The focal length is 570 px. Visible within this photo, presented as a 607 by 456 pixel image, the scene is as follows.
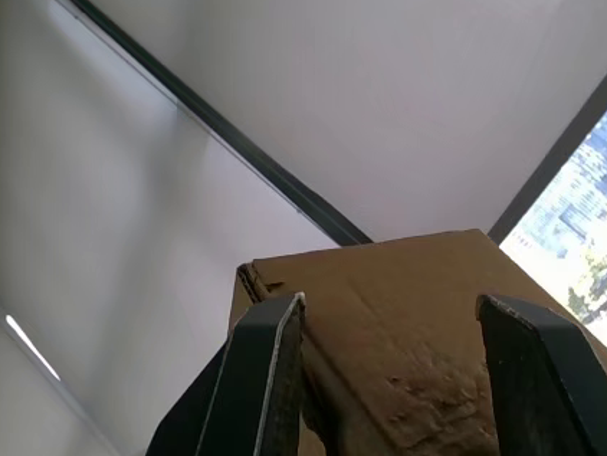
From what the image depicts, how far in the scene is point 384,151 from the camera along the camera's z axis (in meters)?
0.702

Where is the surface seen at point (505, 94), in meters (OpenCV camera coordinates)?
(0.203, -0.134, 0.559)

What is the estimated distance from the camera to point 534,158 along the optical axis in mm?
557

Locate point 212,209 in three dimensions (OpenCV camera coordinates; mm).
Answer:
(-147, -29, 949)

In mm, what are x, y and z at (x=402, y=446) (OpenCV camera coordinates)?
(16, 35, 87)

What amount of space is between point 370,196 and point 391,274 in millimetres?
626

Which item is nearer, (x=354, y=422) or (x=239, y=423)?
(x=239, y=423)

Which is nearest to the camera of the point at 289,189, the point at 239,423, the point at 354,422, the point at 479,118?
the point at 239,423

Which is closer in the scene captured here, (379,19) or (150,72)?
(379,19)

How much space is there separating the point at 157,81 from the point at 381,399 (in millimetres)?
935

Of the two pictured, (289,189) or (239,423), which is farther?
(289,189)

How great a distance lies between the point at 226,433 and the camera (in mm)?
65

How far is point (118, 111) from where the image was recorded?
103.6 cm

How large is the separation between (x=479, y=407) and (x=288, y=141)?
742mm

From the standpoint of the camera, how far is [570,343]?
7.3 cm

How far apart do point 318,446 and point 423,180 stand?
0.598 m

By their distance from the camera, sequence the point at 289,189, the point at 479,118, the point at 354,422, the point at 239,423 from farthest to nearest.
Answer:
the point at 289,189 > the point at 479,118 > the point at 354,422 > the point at 239,423

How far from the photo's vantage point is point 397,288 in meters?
0.120

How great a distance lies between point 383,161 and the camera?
2.328 ft

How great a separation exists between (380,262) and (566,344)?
0.195 ft

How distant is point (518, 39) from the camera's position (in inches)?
20.93

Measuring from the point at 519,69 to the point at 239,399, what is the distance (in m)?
0.547

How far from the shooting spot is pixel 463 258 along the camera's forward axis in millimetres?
133
